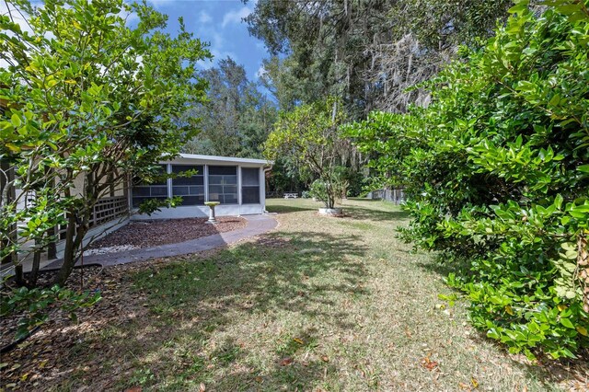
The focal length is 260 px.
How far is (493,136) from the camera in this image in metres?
2.22

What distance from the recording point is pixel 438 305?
3111mm

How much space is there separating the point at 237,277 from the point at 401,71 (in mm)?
8733

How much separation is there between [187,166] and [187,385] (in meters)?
9.90

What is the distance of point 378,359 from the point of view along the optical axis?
225 cm

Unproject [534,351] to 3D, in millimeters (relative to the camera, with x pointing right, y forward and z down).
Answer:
(2053, 2236, 1336)

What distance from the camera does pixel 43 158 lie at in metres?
1.91

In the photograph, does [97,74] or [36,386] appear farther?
[97,74]

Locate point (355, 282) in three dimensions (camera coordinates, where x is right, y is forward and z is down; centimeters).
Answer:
(88, 375, 124)

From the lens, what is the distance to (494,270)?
2082 mm

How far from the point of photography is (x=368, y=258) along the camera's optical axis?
4.80 metres

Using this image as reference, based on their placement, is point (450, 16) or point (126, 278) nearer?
point (126, 278)

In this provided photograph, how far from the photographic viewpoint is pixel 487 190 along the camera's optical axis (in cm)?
266

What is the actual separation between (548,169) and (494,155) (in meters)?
0.36

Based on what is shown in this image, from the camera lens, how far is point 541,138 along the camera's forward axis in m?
1.86

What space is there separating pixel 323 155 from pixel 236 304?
8.73 meters

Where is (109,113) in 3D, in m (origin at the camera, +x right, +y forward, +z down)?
(-1.27, 1.79, -0.57)

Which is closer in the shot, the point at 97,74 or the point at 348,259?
the point at 97,74

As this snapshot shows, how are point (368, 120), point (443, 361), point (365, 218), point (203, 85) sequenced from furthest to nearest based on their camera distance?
point (365, 218) > point (203, 85) > point (368, 120) > point (443, 361)

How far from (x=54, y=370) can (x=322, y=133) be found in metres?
9.51

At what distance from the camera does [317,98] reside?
43.7 feet

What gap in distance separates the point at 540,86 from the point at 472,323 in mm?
1977

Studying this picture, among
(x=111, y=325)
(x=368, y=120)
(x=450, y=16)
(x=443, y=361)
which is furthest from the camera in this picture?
(x=450, y=16)
